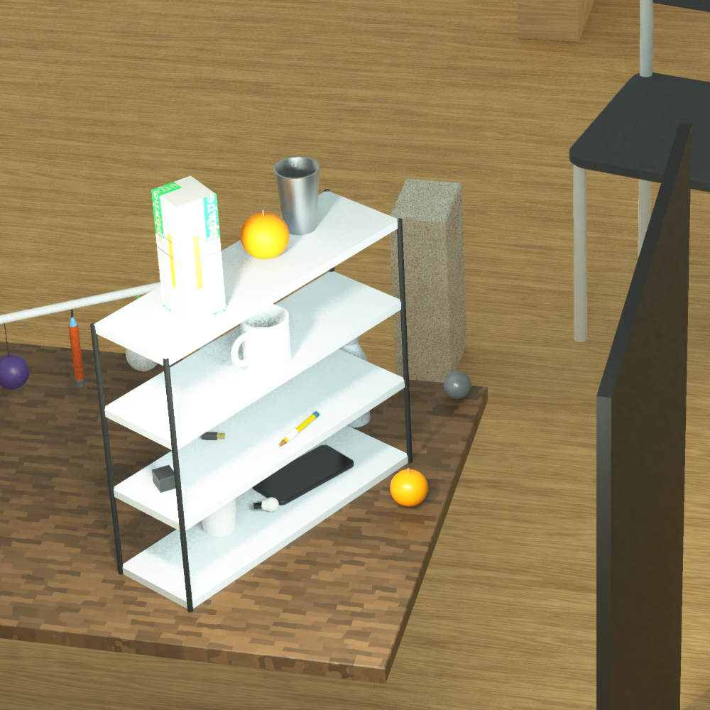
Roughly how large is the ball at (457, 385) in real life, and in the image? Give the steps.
Physical size ≈ 4.6 cm
Endpoints: (457, 371), (457, 399)
Size in pixels = 399 - 371 = 28 px
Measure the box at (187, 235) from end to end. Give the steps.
Physical size ≈ 20.8 cm
Endpoints: (182, 179), (196, 321)
Size in pixels = √((196 - 182)² + (321 - 179)²) = 143 px
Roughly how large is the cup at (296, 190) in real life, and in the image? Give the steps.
Physical size ≈ 11.8 cm
Endpoints: (296, 156), (296, 234)
Size in pixels = 234 - 156 = 78 px
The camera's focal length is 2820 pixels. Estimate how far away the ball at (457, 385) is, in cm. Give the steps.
Depth = focal length × physical size / size in pixels = 2820 × 4.6 / 28 = 463.3 cm
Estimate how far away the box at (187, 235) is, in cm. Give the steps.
Depth = focal length × physical size / size in pixels = 2820 × 20.8 / 143 = 410.2 cm
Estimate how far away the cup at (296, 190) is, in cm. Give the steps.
Depth = focal length × physical size / size in pixels = 2820 × 11.8 / 78 = 426.6 cm
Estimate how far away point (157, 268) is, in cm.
644.9
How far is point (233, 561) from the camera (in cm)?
431.2
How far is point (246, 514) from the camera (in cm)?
441.6
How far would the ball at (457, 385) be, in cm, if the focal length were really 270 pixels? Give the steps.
Depth = focal length × physical size / size in pixels = 270 × 4.6 / 28 = 44.4 cm
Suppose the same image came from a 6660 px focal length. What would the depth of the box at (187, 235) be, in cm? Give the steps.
Depth = focal length × physical size / size in pixels = 6660 × 20.8 / 143 = 968.7 cm
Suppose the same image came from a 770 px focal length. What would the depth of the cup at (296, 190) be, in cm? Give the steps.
Depth = focal length × physical size / size in pixels = 770 × 11.8 / 78 = 116.5 cm
